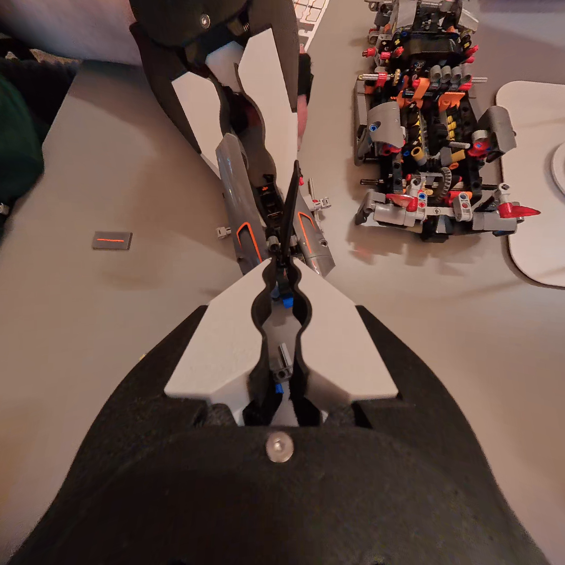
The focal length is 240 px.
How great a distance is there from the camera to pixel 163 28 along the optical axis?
0.13 metres

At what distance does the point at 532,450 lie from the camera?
0.567ft

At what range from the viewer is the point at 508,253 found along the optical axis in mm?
211

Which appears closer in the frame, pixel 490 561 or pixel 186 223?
pixel 490 561

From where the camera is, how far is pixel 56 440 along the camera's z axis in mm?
176

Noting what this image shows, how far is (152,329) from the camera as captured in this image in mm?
196

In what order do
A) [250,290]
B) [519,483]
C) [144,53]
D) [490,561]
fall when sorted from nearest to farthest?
[490,561]
[250,290]
[144,53]
[519,483]

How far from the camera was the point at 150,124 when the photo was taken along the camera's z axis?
0.25 metres

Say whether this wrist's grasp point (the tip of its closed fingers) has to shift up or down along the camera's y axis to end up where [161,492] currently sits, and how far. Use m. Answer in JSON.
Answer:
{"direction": "down", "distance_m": 0.053}

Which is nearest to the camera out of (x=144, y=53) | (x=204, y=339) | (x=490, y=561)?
(x=490, y=561)

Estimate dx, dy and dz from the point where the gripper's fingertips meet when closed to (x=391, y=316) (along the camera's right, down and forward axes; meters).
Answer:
(0.091, 0.043, 0.046)

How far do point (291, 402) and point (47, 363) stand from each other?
0.20m

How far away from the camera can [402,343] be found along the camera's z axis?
0.258ft

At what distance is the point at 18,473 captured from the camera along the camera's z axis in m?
0.17

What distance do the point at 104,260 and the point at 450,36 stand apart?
383 mm

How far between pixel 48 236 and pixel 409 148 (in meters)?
0.33

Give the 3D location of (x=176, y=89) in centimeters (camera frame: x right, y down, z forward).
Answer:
(-6.6, -11.9, 14.6)

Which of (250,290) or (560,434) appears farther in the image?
(560,434)

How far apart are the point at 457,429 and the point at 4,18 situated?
0.46 metres

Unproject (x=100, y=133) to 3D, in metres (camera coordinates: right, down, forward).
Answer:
(-0.188, -0.154, 0.245)

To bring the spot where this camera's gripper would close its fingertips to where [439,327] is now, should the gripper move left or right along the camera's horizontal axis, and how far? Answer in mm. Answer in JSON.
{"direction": "right", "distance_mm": 129}

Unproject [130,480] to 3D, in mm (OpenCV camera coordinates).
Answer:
(-28, 37, 44)

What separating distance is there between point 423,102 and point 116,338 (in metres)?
0.34

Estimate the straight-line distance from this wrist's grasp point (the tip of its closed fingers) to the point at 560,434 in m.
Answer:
0.24

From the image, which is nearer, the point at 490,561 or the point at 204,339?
the point at 490,561

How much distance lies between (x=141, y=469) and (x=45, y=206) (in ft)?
0.94

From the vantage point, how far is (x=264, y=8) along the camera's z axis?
12.7 cm
